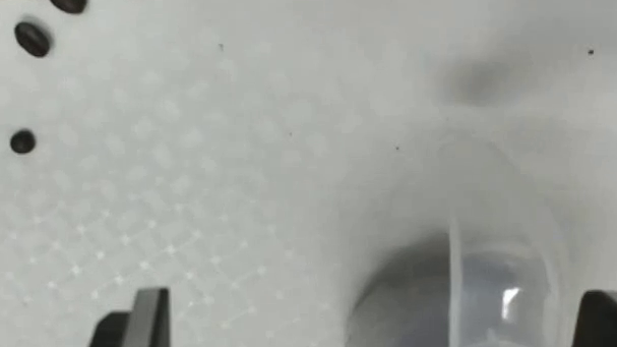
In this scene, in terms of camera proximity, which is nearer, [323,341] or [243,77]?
[243,77]

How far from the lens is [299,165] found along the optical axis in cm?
25.7

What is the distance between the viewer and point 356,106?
0.824 feet

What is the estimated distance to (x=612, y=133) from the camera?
25.5cm

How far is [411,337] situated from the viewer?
224mm

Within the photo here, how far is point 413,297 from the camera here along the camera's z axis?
25.2 cm

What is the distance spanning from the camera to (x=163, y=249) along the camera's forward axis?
26.5cm

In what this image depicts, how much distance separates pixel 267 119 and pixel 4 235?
0.347 ft

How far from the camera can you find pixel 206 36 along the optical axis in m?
0.243

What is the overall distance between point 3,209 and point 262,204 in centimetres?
9.4

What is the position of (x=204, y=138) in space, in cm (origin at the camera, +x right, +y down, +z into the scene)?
(-3.6, -1.2, 25.3)

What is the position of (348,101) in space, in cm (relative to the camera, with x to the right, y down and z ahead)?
(1.2, -2.3, 25.0)

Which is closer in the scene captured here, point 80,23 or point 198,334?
point 80,23

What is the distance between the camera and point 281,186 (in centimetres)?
25.9

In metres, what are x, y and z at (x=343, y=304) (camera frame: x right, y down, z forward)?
(0.012, 0.048, 0.272)

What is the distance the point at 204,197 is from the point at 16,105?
0.072m

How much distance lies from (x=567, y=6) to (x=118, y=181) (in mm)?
155

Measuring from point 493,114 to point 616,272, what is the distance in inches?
2.86

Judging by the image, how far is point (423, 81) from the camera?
0.818 feet

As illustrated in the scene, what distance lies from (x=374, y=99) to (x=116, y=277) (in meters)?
0.112
